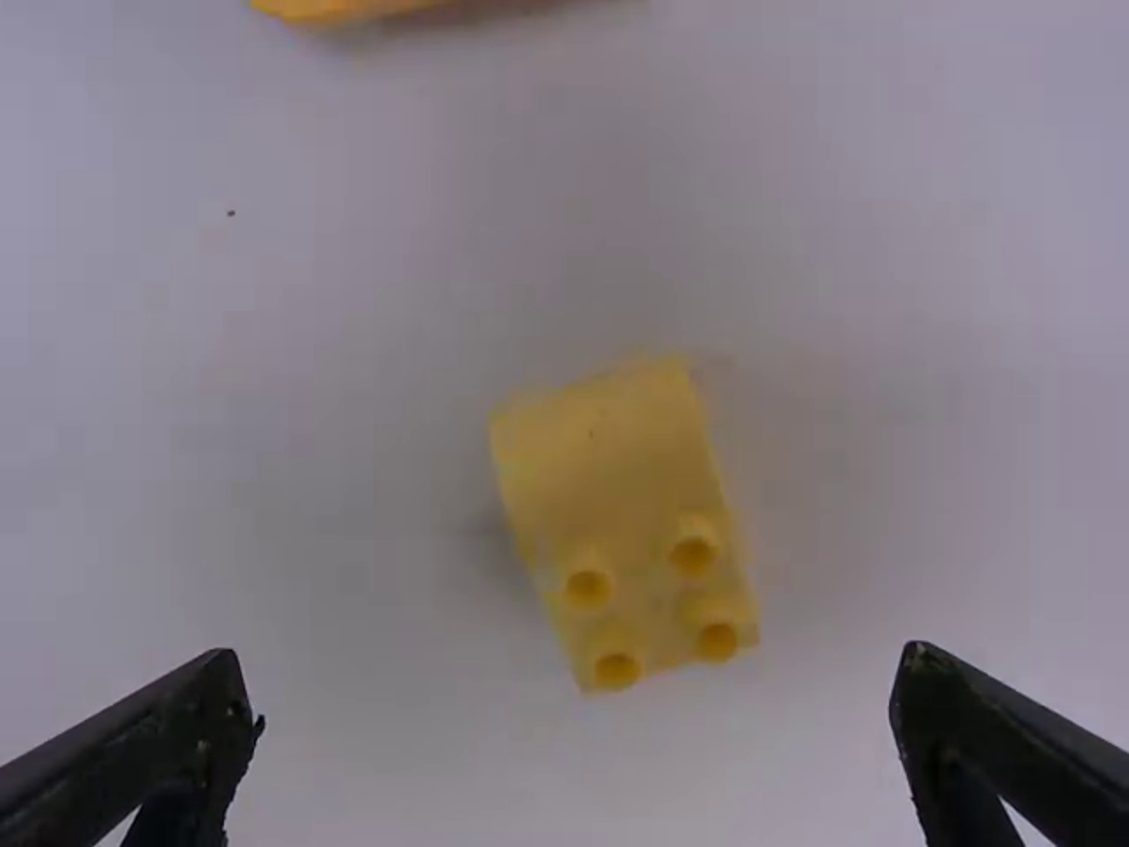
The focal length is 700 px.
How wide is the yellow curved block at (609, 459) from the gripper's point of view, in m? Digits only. 0.032
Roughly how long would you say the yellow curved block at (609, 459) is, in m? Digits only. 0.048
